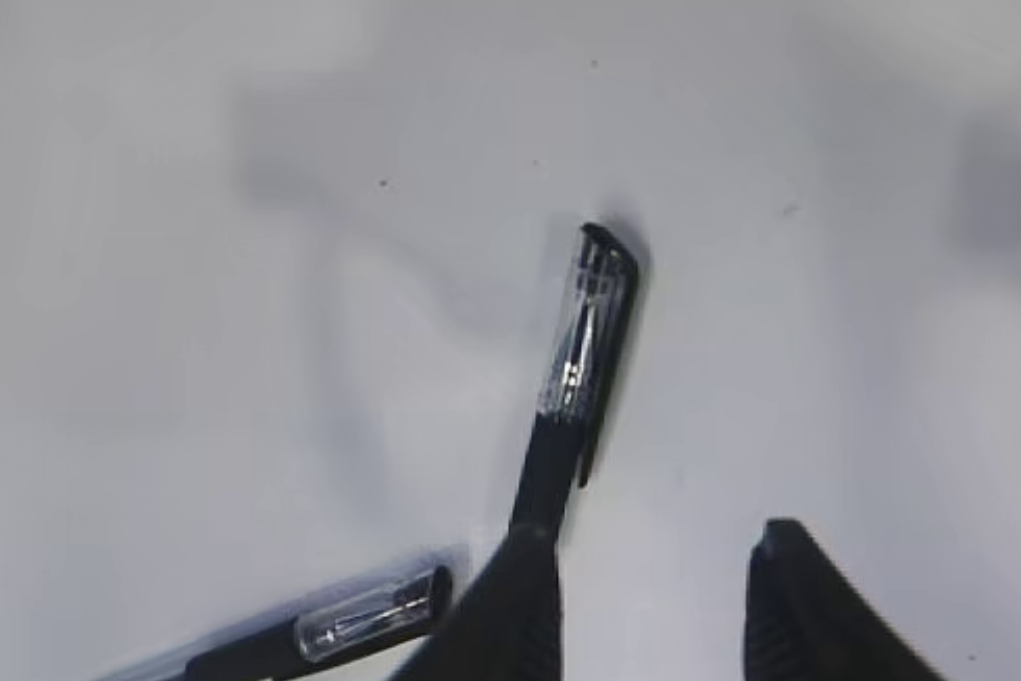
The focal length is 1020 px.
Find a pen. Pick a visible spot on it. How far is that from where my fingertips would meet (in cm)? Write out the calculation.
Where the fingertips would meet: at (645, 552), depth ≈ 12.1 cm
Pen: at (601, 282), depth ≈ 19.0 cm
Ahead = object depth - fingertip depth = 19.0 - 12.1 = 6.9 cm
Right of the fingertips ≈ -0.9 cm
Down from the fingertips ≈ -3.6 cm
Distance = √(ahead² + right² + down²) = √(6.9² + (-0.9)² + (-3.6)²) = 7.8 cm
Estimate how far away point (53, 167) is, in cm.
22.6
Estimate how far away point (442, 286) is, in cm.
20.5
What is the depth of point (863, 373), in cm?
18.7
